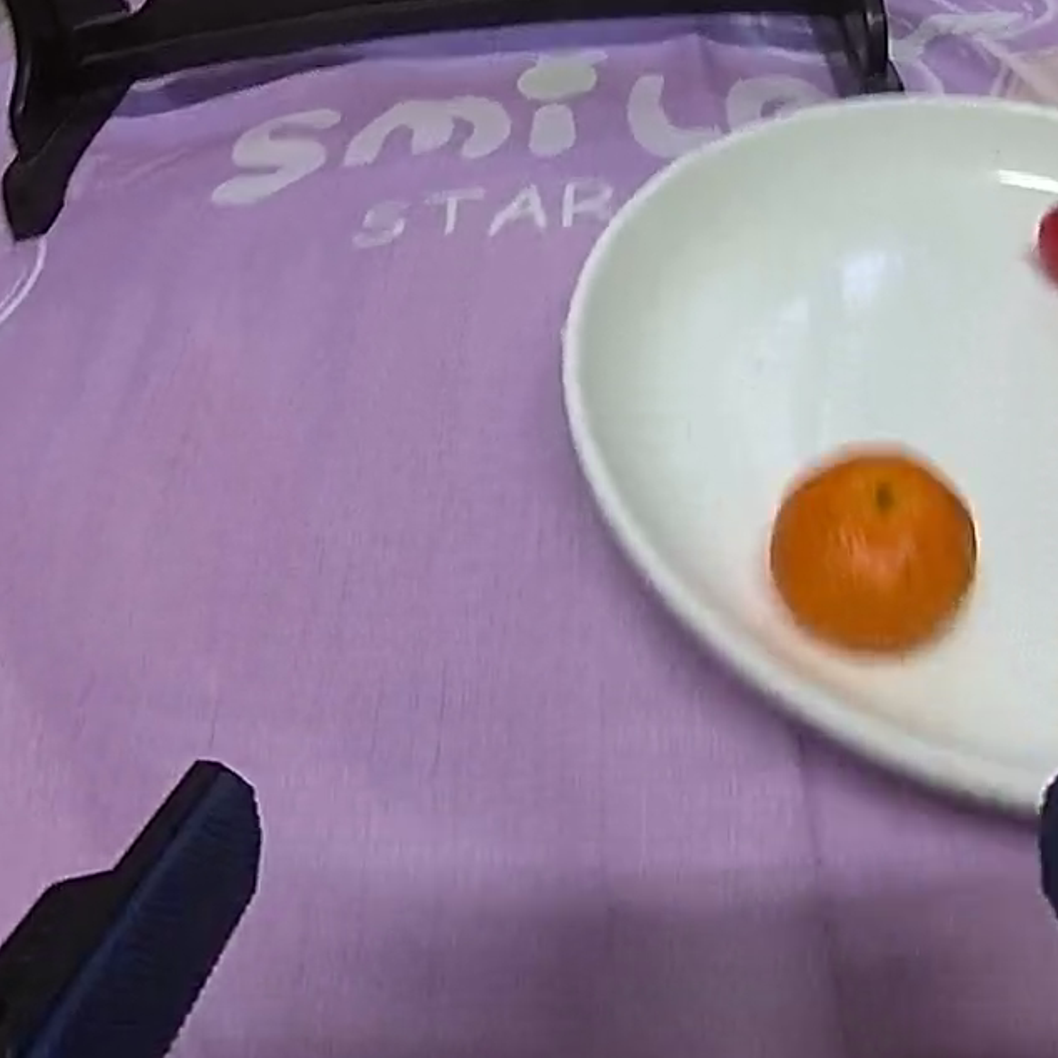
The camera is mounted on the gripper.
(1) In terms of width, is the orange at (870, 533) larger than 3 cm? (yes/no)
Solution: yes
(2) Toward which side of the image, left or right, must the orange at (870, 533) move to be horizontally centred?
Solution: left
